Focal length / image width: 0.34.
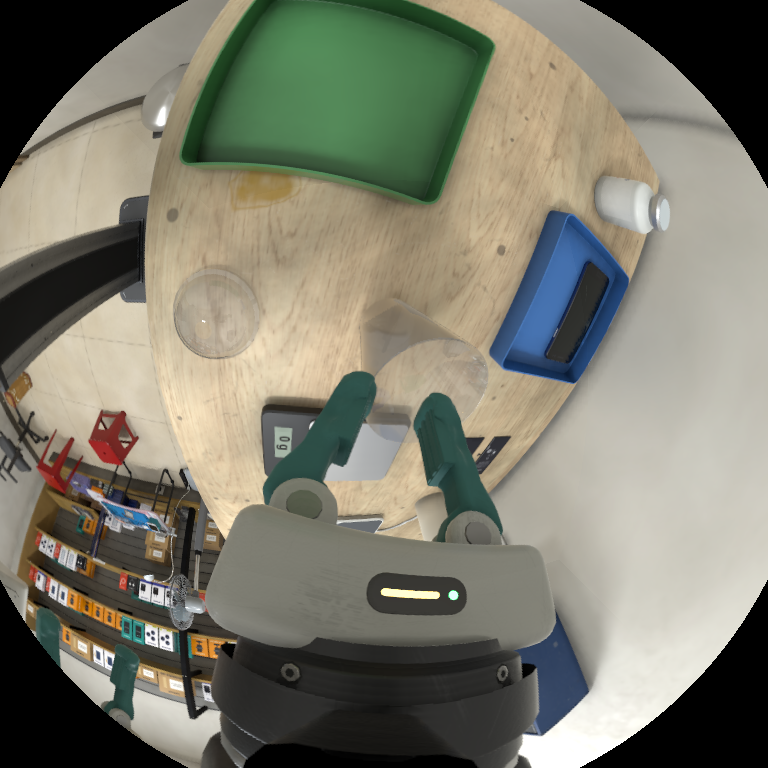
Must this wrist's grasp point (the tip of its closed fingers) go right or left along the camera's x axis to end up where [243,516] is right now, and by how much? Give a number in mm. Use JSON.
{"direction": "left", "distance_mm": 32}

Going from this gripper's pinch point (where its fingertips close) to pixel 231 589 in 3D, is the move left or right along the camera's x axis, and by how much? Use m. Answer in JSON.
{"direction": "left", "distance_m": 0.030}

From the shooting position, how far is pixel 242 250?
0.568ft

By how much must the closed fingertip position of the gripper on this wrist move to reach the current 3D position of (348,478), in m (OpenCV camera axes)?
(-0.057, 0.127, 0.232)

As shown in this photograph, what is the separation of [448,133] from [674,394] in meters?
0.465

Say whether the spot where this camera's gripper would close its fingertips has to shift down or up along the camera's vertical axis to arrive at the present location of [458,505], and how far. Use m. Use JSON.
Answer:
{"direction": "down", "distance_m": 0.032}

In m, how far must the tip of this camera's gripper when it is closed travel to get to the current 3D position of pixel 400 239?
0.155

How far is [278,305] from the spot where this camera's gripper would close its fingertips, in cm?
15.5

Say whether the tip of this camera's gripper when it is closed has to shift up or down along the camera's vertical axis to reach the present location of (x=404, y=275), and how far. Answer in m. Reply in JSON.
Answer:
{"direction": "up", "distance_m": 0.108}

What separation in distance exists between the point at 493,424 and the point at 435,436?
0.342 m

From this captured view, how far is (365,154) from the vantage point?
0.483ft

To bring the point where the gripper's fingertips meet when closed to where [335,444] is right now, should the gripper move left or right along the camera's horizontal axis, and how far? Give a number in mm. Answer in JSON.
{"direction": "left", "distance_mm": 22}

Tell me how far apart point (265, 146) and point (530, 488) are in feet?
2.276

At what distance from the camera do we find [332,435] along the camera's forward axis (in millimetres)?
84

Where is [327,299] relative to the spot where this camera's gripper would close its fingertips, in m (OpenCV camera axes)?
(-0.056, -0.084, 0.097)

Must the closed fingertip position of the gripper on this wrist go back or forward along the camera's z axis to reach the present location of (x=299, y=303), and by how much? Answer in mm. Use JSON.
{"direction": "forward", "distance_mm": 93}

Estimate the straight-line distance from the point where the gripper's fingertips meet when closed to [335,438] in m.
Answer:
0.046

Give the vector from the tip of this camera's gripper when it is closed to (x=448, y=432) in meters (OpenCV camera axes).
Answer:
(0.020, 0.011, -0.021)

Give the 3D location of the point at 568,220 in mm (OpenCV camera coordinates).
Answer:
(208, -185, 199)

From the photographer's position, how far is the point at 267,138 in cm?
12.0
